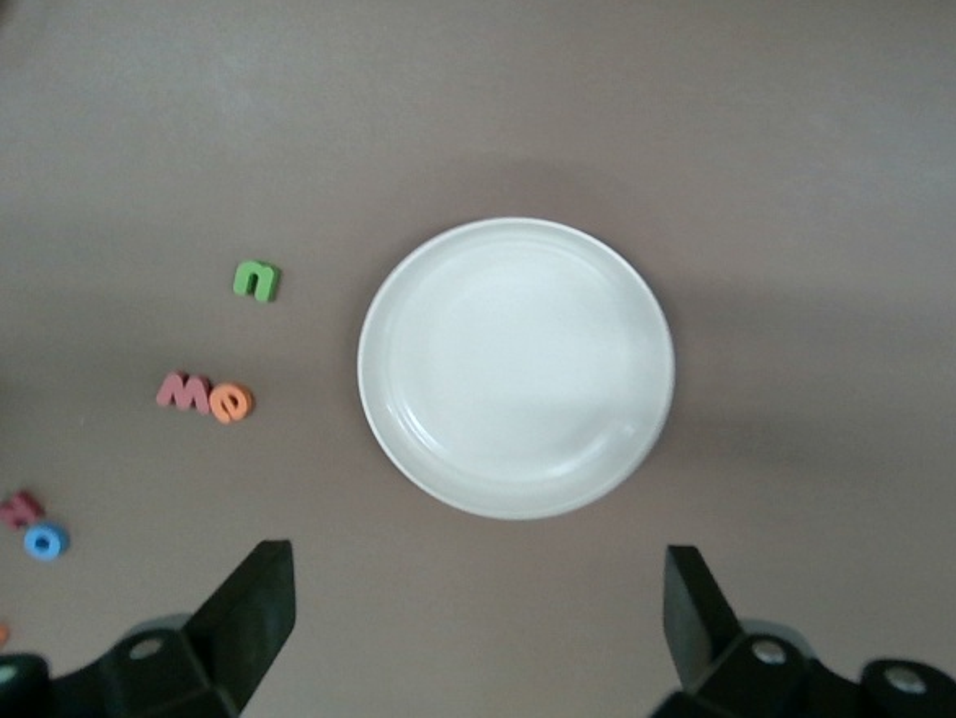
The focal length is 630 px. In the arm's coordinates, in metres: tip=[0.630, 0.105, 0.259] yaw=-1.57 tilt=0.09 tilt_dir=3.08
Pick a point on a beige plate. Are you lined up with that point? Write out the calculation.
Beige plate: at (514, 366)
Where the gripper would land: (507, 340)
Offset right in the picture ≈ 0.004 m
Offset up in the picture ≈ -0.018 m
Picture right, in the arm's axes = (cos(yaw), sin(yaw)) = (cos(-1.57), sin(-1.57)) = (0.001, -1.000)
Picture up, in the arm's axes = (-sin(yaw), cos(yaw)) = (1.000, 0.001)
Move = offset right × picture right + offset up × picture up = 0.004 × (0.001, -1.000) + (-0.018) × (1.000, 0.001) = (-0.018, -0.004) m
Goal = tip + move = (0.630, 0.105) + (-0.018, -0.004) = (0.612, 0.101) m
Distance to move = √((-0.018)² + (-0.004)²) = 0.018 m
Lined up (within 0.02 m)? 0.018 < 0.02, so yes
